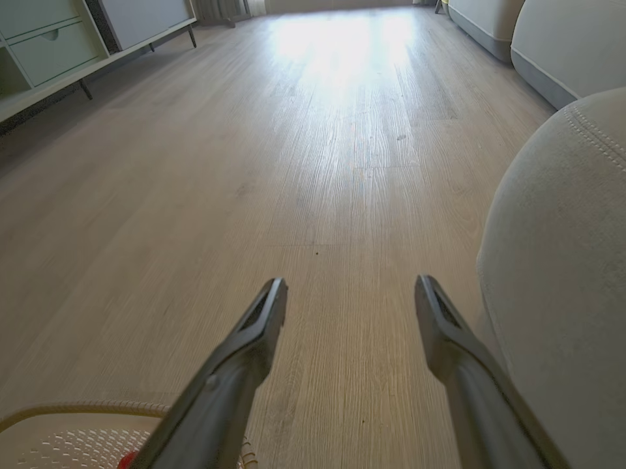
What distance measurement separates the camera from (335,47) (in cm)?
188.6

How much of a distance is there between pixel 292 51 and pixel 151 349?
1.875 m

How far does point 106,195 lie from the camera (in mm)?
944

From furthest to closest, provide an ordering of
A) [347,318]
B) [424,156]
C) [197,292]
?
[424,156] → [197,292] → [347,318]

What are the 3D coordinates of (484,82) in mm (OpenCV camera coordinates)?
(684, -609, 1213)

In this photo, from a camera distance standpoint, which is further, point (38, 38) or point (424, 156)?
point (38, 38)

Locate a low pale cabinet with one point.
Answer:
(29, 52)

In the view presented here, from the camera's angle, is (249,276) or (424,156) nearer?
(249,276)

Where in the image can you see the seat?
(622, 260)

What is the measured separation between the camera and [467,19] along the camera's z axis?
5.511 ft

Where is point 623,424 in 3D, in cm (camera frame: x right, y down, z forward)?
(18.1, 11.2, 16.4)

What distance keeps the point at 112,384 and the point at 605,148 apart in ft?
2.167

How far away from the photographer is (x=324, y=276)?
0.602 m

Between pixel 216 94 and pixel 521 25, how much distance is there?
49.53 inches

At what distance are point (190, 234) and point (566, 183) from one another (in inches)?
27.98

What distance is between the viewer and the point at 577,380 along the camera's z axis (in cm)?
20.6

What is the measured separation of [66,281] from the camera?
0.706 m

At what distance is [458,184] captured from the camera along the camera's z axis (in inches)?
29.47

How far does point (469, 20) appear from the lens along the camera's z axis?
5.363 ft
